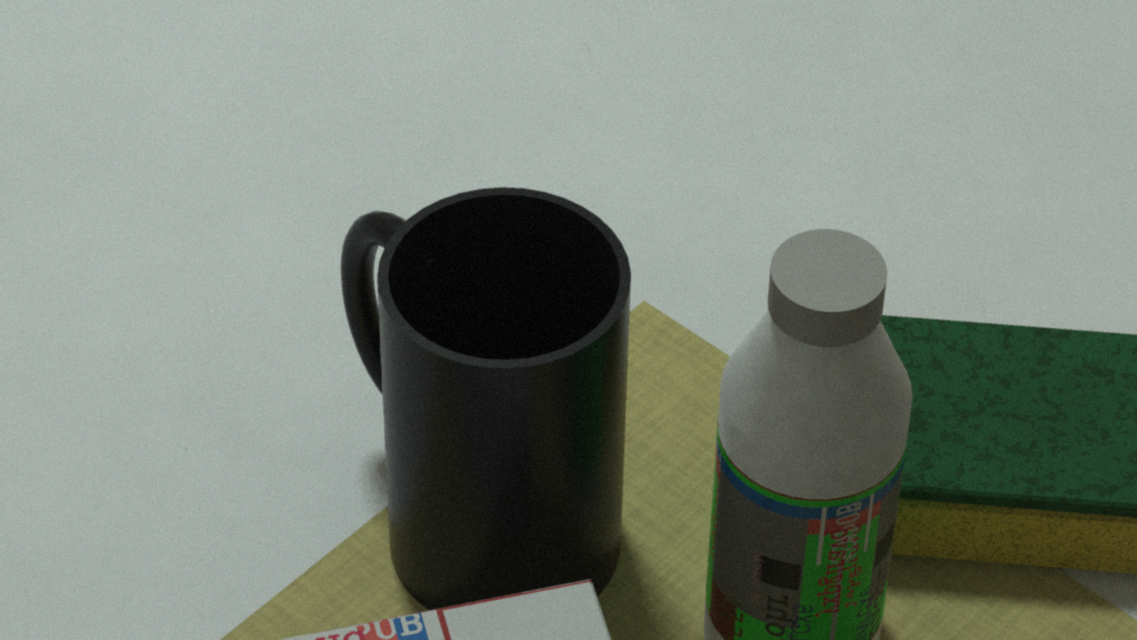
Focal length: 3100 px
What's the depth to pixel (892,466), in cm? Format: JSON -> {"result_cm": 82.7}
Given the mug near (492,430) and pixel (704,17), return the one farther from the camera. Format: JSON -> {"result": "pixel (704,17)"}
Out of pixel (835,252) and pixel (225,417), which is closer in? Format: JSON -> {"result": "pixel (835,252)"}
